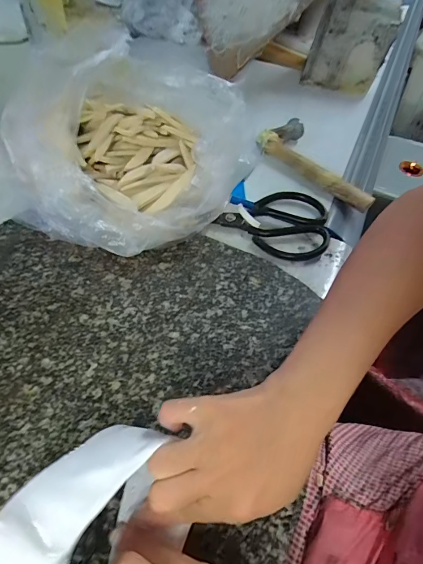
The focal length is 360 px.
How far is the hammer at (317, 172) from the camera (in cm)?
48.4
